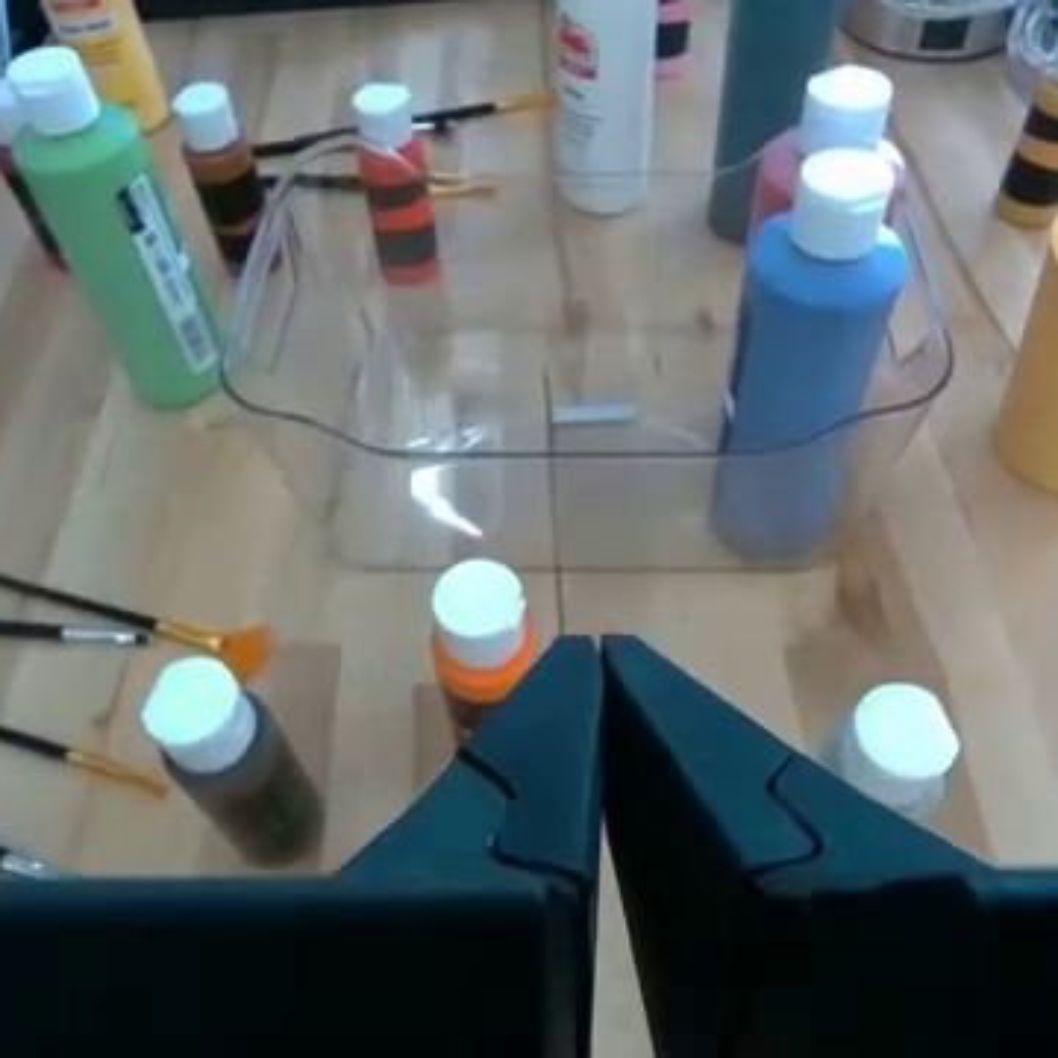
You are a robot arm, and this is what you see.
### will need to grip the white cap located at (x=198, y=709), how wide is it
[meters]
0.031 m

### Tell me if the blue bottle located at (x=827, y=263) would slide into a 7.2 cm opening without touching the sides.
yes

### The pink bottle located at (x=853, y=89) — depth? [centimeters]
30.6 cm

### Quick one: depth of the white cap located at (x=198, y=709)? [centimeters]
26.3 cm

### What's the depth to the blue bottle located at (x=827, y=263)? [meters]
0.289 m

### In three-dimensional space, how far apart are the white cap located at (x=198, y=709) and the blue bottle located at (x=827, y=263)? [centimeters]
22.6 cm

